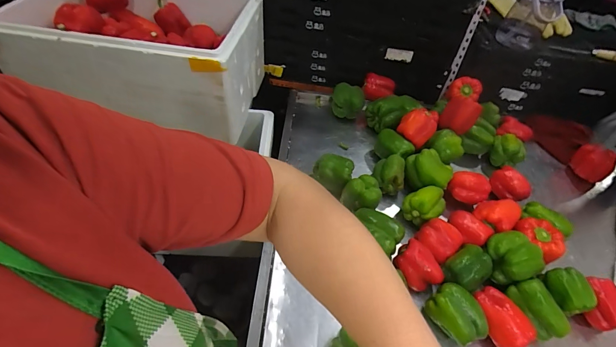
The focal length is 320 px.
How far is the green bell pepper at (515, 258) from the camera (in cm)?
63.9
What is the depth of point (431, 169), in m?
0.747
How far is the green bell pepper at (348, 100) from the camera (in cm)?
97.0
